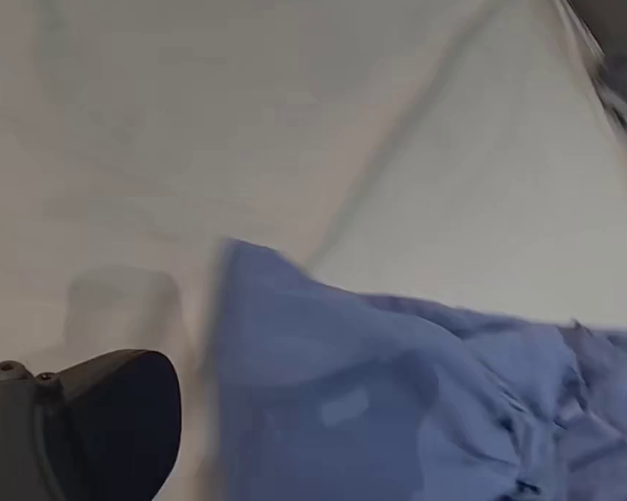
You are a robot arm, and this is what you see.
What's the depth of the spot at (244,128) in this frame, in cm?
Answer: I'd say 23.6 cm.
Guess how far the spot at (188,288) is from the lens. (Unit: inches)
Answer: It's about 7.6 in away.
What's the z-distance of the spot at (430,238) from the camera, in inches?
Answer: Approximately 10.7 in.
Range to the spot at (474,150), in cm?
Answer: Estimated at 33.0 cm.
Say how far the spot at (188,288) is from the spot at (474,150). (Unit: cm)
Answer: The distance is about 26.0 cm.
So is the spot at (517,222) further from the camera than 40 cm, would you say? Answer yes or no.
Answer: no
